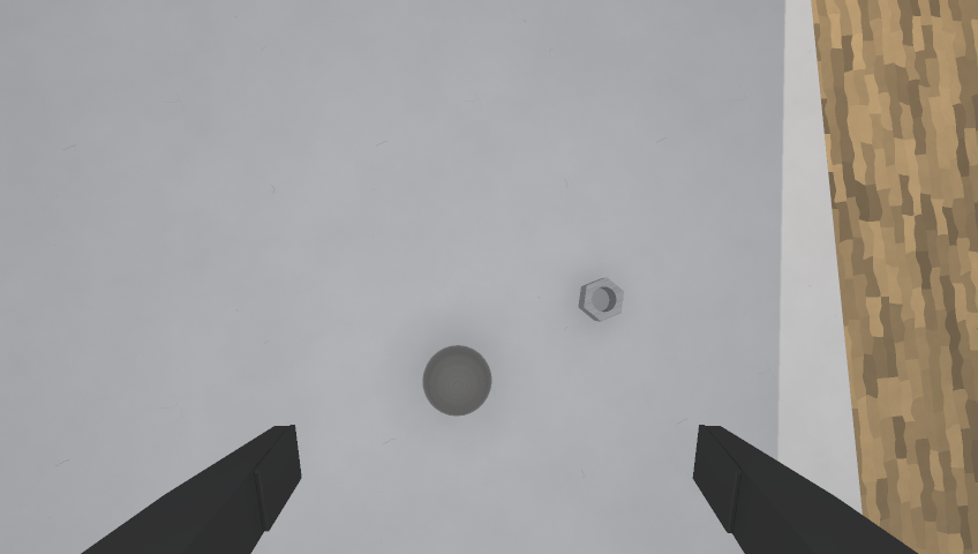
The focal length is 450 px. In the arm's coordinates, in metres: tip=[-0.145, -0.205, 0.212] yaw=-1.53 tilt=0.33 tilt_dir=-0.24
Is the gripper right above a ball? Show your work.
Ball: at (457, 380)
Where the gripper would land: (471, 372)
Offset right in the image ≈ -0.008 m
Offset up in the image ≈ -0.004 m
Image right, in the arm's axes = (cos(yaw), sin(yaw)) = (cos(-1.53), sin(-1.53)) = (0.041, -0.999)
Image up, in the arm's axes = (-sin(yaw), cos(yaw)) = (0.999, 0.041)
Move = offset right × image right + offset up × image up = -0.008 × (0.041, -0.999) + (-0.004) × (0.999, 0.041) = (-0.004, 0.008) m
Goal = tip + move = (-0.145, -0.205) + (-0.004, 0.008) = (-0.149, -0.197) m
Length of the move = √((-0.004)² + 0.008²) = 0.009 m
Lined up (within 0.02 m)? 0.009 < 0.02, so yes
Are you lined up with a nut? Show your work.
Nut: at (612, 294)
Where the gripper would land: (471, 372)
Offset right in the image ≈ 0.097 m
Offset up in the image ≈ 0.046 m
Image right, in the arm's axes = (cos(yaw), sin(yaw)) = (cos(-1.53), sin(-1.53)) = (0.041, -0.999)
Image up, in the arm's axes = (-sin(yaw), cos(yaw)) = (0.999, 0.041)
Move = offset right × image right + offset up × image up = 0.097 × (0.041, -0.999) + 0.046 × (0.999, 0.041) = (0.050, -0.095) m
Goal = tip + move = (-0.145, -0.205) + (0.050, -0.095) = (-0.095, -0.300) m
Length of the move = √(0.050² + (-0.095)²) = 0.107 m
Lined up (within 0.02 m)? 0.107 ≥ 0.02, so no
